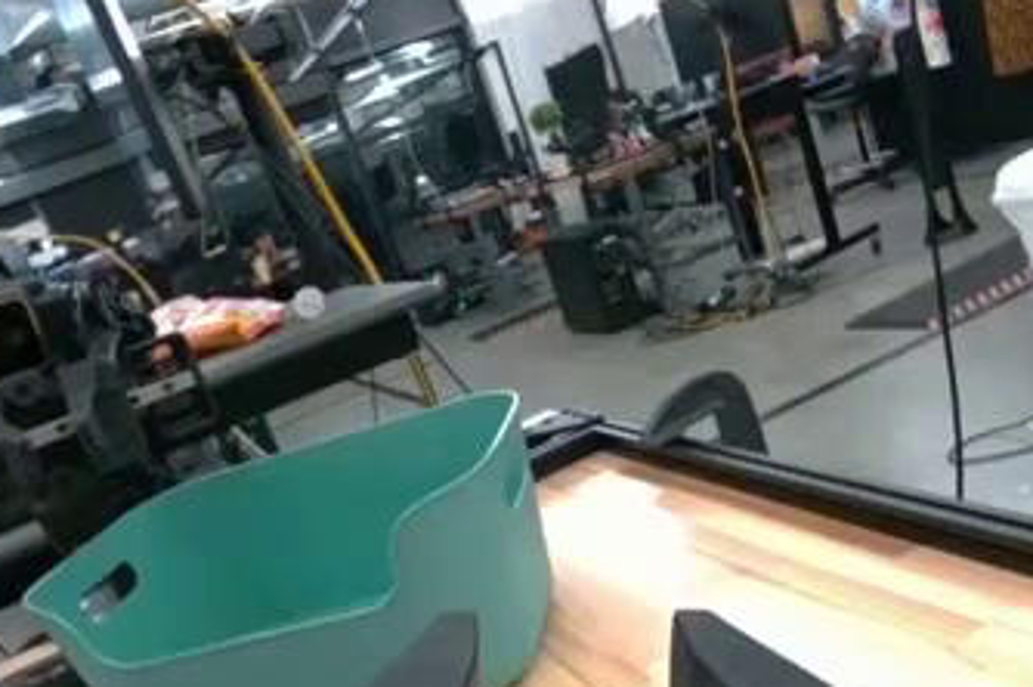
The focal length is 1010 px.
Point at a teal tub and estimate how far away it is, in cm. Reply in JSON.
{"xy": [233, 608], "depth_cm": 66.3}
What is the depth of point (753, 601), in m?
0.518
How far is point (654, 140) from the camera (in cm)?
440.4
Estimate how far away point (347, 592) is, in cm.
67.1
